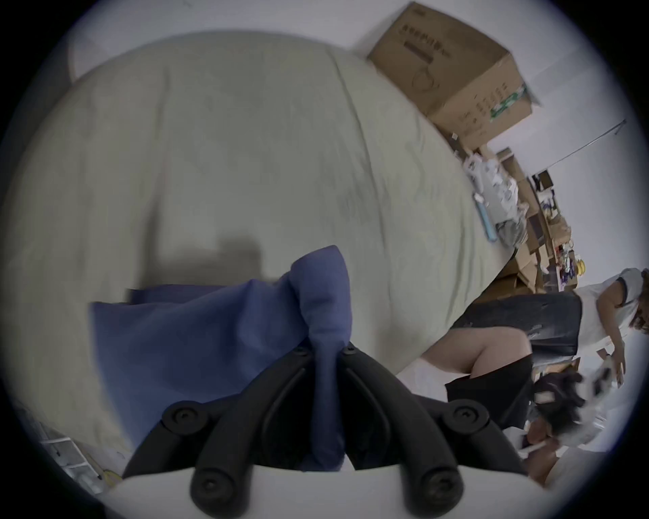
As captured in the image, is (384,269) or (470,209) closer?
(384,269)

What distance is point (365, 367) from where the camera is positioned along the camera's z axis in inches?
2.91

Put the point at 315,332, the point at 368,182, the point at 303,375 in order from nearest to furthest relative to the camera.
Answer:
the point at 303,375 < the point at 315,332 < the point at 368,182

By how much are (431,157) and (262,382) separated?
21.40 inches

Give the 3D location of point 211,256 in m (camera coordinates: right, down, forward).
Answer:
(-0.100, -0.003, 0.152)

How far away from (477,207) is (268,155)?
0.60 metres

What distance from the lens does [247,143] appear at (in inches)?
7.73

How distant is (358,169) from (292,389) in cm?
27.3

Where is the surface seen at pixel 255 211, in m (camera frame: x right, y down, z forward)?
(-0.069, -0.049, 0.180)

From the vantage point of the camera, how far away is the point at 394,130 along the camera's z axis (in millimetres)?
351

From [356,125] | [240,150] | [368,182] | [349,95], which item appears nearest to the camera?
[240,150]

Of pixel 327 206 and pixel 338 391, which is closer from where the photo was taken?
pixel 338 391

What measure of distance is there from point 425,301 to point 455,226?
20.9 cm

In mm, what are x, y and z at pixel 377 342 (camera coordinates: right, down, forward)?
(59, 92, 196)

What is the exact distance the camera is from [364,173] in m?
0.26

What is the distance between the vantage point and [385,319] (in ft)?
0.68

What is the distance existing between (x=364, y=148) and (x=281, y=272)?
0.809 feet

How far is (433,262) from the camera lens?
0.897 feet

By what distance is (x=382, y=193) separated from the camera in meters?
0.26

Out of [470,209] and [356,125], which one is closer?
[356,125]

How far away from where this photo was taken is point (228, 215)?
168mm

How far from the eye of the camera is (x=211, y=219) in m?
0.16

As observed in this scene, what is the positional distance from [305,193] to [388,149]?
22.0 centimetres
